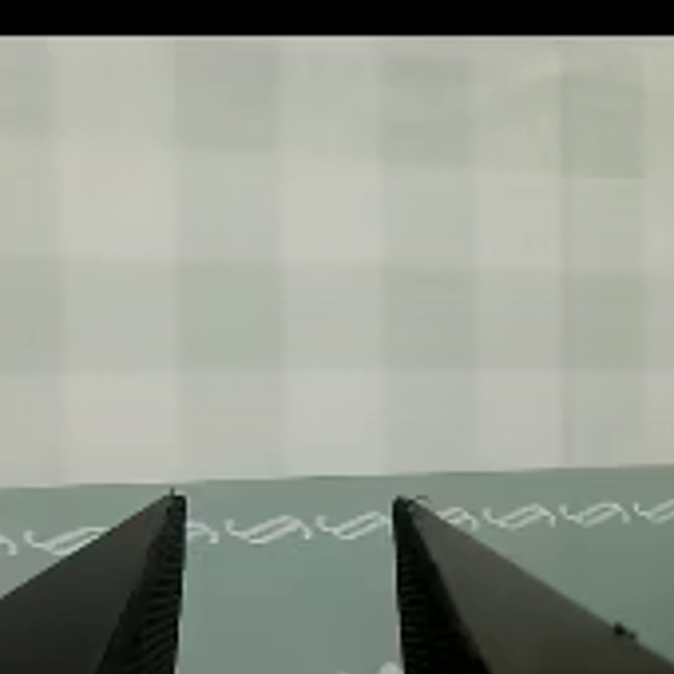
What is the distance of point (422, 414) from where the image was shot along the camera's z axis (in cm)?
36.1

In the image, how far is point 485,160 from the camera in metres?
0.37

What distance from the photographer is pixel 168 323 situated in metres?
0.33

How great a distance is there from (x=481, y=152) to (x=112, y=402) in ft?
0.55

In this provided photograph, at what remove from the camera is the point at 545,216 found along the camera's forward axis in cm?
38.1

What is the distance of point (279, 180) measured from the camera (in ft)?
1.13

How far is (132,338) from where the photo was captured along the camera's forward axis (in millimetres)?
326

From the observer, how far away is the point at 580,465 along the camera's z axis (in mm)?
384

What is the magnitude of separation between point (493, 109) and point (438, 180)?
3.7cm

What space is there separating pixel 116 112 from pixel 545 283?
0.17 meters

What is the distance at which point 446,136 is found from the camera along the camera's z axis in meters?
0.37

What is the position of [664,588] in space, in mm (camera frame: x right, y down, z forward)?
(136, 105, 395)

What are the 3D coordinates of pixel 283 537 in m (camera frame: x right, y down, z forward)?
(-0.019, 0.073, 0.342)

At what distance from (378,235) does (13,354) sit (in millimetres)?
137

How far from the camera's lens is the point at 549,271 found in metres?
0.38

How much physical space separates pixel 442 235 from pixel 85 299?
0.444 ft

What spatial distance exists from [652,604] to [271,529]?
0.17m

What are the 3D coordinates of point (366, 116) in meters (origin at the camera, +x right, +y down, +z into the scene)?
(0.011, -0.081, 0.357)
